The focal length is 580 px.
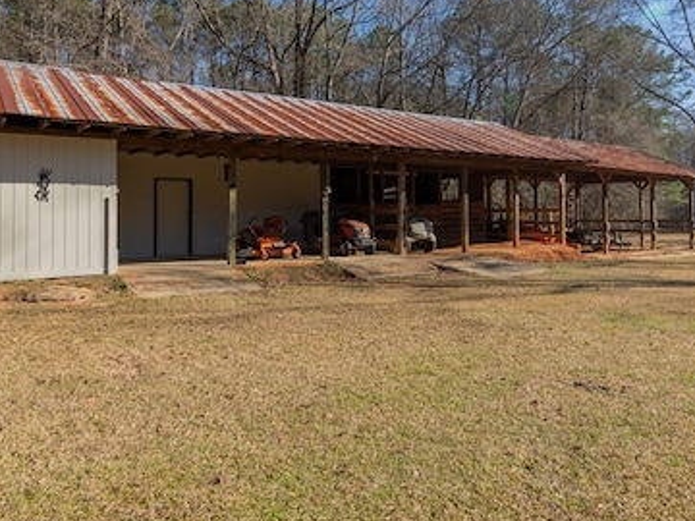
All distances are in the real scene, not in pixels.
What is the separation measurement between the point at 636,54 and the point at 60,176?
27.9 meters

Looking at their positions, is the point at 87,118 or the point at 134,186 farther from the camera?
the point at 134,186

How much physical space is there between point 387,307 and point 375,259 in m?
4.47

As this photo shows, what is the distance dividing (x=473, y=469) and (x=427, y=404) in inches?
39.7

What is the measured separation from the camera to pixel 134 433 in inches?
144

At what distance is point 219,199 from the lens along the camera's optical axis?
46.4ft

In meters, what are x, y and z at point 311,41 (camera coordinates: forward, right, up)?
(24.80, -1.58, 9.67)

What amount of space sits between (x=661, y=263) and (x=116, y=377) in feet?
46.2

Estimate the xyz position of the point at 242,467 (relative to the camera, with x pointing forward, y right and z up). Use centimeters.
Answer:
(321, -55, -108)

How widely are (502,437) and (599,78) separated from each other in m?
29.4

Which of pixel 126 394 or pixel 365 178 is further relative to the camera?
pixel 365 178

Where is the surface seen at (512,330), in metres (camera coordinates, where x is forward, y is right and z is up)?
(6.61, 1.84, -0.76)

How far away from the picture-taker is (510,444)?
3.52 metres

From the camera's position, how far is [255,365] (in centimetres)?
516

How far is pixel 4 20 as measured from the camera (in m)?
20.5

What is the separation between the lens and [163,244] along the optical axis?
13.4 meters

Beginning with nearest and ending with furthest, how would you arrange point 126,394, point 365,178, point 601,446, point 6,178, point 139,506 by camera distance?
1. point 139,506
2. point 601,446
3. point 126,394
4. point 6,178
5. point 365,178

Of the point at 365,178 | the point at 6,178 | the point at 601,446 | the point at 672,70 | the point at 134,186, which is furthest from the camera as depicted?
the point at 672,70

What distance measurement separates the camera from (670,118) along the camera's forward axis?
32.5 m

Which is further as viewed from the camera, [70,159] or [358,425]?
[70,159]

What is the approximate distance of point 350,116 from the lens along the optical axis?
48.5 ft

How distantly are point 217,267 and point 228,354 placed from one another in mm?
5808

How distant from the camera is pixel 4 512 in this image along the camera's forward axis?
275cm
